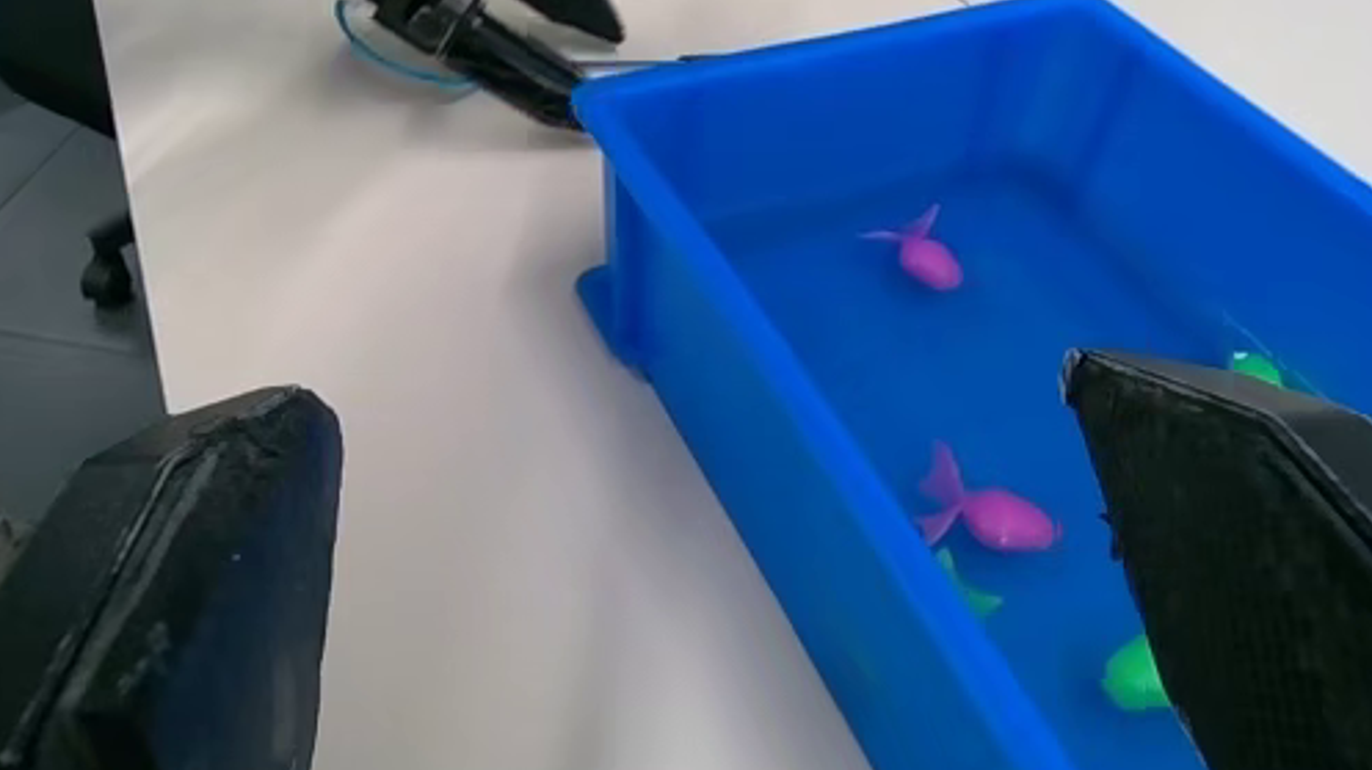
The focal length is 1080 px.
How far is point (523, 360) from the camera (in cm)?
35.7
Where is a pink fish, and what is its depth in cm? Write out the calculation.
Position in the image: (1006, 522)
Endpoints: (922, 483), (1022, 551)
Apparent span = sqrt((1022 - 922)^2 + (551 - 483)^2) = 121 px
Physical span ≈ 3.3 cm
Depth = focal length * physical span / apparent span = 1080 * 3.3 / 121 = 29.5 cm
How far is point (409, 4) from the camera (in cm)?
41.5
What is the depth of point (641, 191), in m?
0.293
